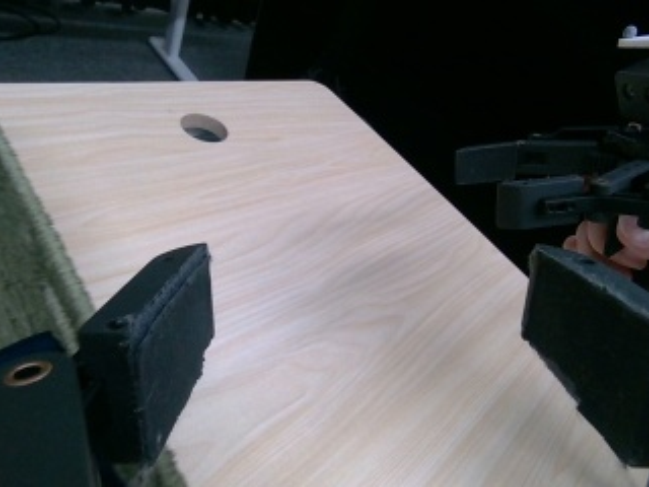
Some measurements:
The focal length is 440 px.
**Roughly how far is the surface at 380,439 from the surface at 319,141 in the actual scene? Round it.**
Roughly 14 in in a straight line.

**Roughly how far is the surface at 577,331 from the surface at 295,256 in the actual scene? Round it.**
Roughly 13 in in a straight line.

**Roughly how far is the surface at 177,307 from the surface at 61,159 in the actual scene? Round it.**
Roughly 14 in in a straight line.

**For this image, determine the depth of the surface at 319,141. Round it.**
Estimated at 21 in.

**Please tell me whether the surface at 295,256 or the surface at 177,307 is farther from the camera.**
The surface at 295,256, by depth.

